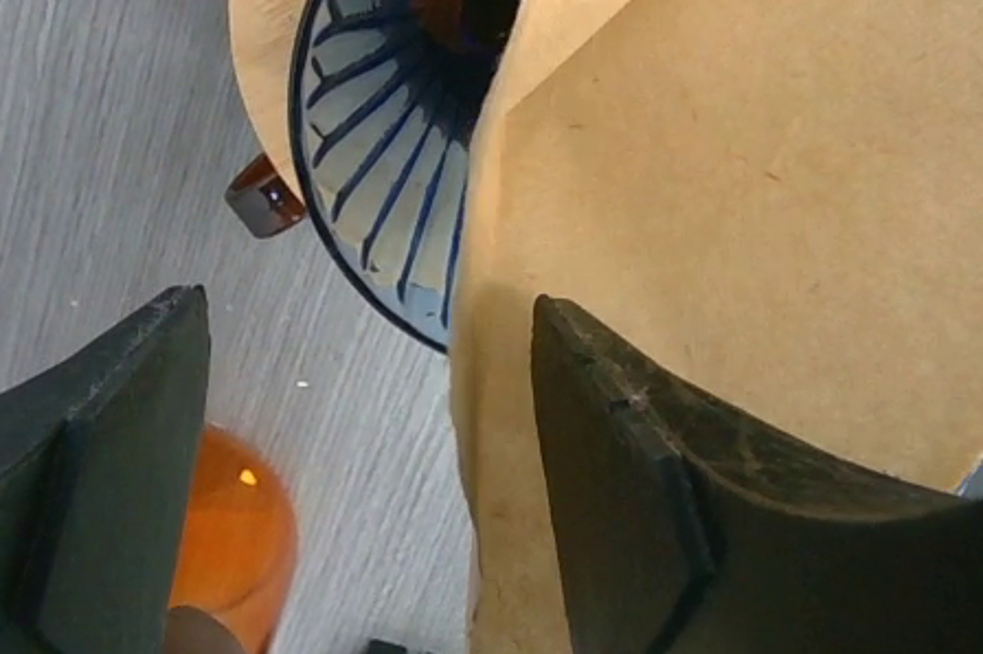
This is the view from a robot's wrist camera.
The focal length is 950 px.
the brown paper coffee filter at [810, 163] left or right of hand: right
